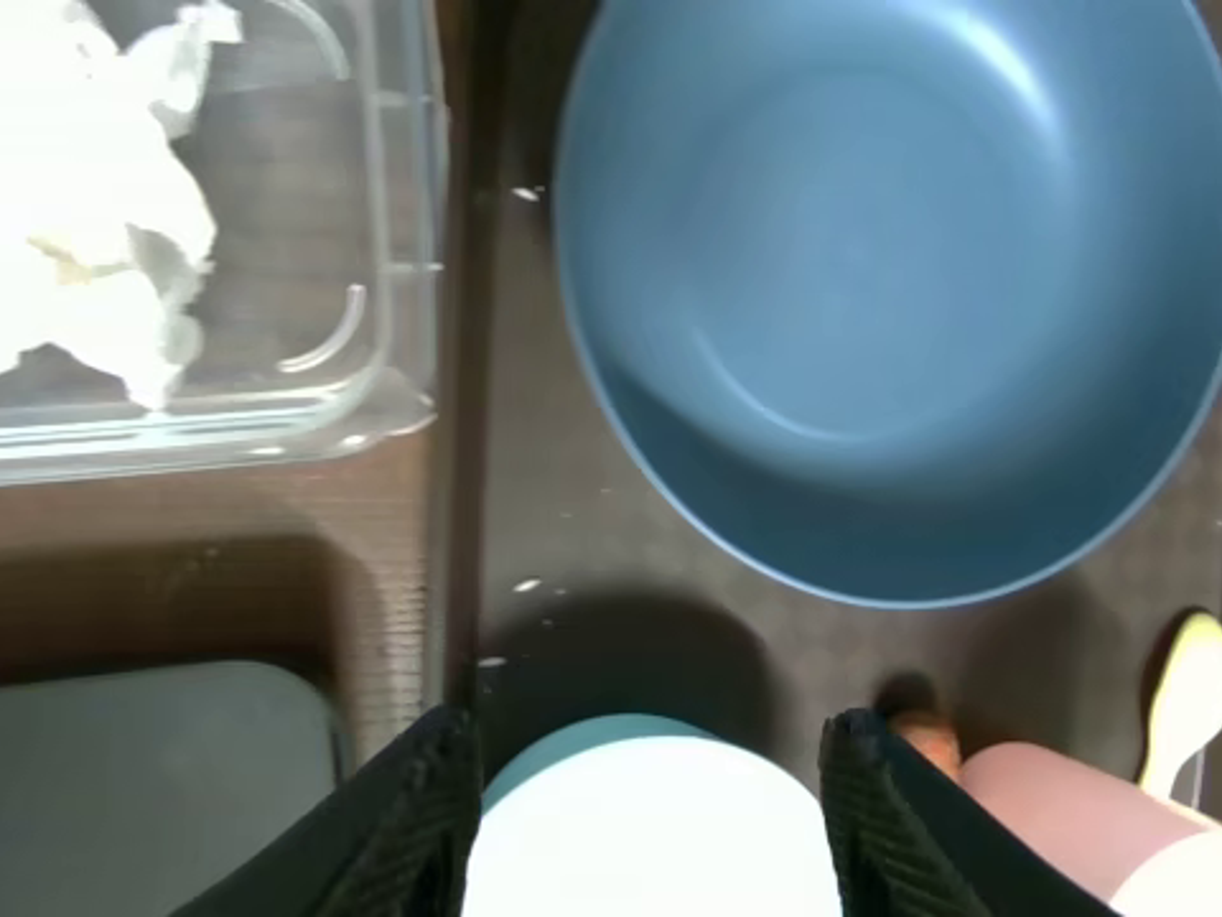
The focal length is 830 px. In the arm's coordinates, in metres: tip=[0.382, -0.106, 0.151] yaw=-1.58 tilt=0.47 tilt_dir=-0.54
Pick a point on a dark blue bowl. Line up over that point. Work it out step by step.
Dark blue bowl: at (905, 207)
Where the gripper would land: (514, 545)
Offset right in the picture ≈ 0.124 m
Offset up in the picture ≈ 0.106 m
Picture right, in the arm's axes = (cos(yaw), sin(yaw)) = (cos(-1.58), sin(-1.58)) = (-0.009, -1.000)
Picture up, in the arm's axes = (-sin(yaw), cos(yaw)) = (1.000, -0.009)
Move = offset right * picture right + offset up * picture up = 0.124 * (-0.009, -1.000) + 0.106 * (1.000, -0.009) = (0.105, -0.125) m
Goal = tip + move = (0.382, -0.106) + (0.105, -0.125) = (0.487, -0.231) m
Distance to move = sqrt(0.105^2 + (-0.125)^2) = 0.163 m
Lined up already (within 0.02 m)? 0.163 >= 0.02, so no
